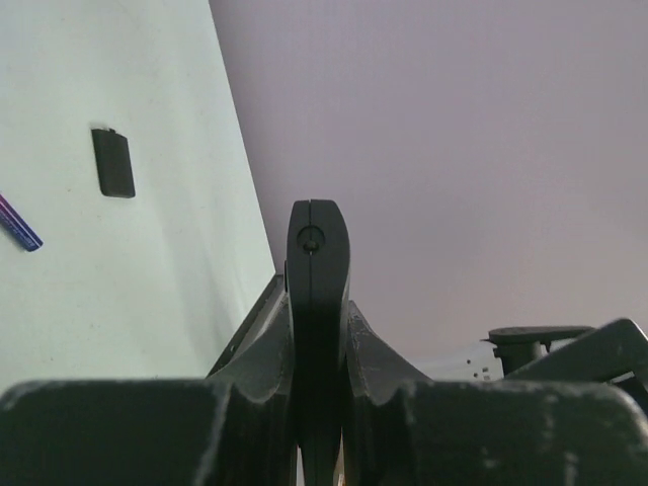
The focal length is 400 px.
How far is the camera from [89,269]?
1.002 ft

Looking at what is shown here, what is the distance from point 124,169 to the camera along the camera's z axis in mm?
354

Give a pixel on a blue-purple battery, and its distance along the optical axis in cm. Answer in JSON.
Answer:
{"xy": [18, 225], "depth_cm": 24.5}

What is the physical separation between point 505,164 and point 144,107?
572 millimetres

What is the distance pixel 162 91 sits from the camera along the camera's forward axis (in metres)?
0.44

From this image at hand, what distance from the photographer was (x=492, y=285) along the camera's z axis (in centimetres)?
76.2

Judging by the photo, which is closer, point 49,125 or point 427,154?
point 49,125

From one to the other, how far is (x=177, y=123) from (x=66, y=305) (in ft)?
0.87

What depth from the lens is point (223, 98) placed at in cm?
61.5

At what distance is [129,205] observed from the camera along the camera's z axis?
1.186ft

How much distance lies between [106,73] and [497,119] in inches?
22.75

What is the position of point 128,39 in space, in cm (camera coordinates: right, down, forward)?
(-20.0, -20.7, 39.3)

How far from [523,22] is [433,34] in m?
0.14

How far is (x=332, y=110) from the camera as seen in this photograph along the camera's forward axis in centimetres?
69.6

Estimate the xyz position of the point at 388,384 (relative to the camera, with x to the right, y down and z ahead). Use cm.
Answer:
(1.3, 2.8, 8.1)

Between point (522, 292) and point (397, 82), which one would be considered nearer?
point (397, 82)

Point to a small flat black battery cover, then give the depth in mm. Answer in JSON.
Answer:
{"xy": [112, 162], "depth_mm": 341}

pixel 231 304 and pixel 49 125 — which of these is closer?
pixel 49 125

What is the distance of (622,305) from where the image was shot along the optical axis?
74.0cm
